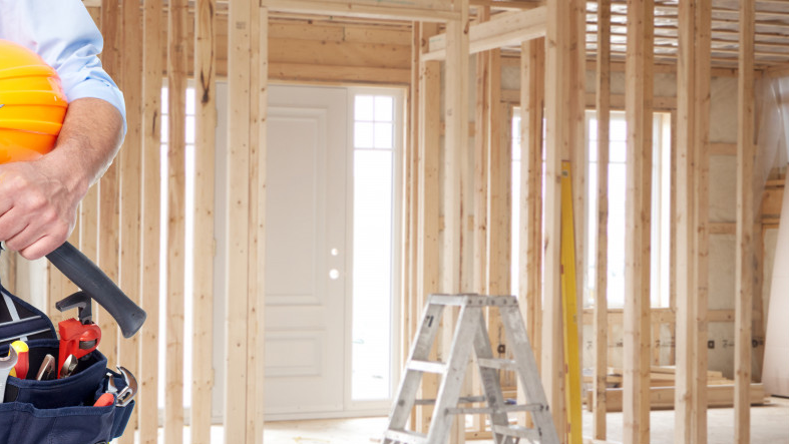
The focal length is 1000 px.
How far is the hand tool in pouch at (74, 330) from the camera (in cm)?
110.0
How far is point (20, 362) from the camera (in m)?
1.03
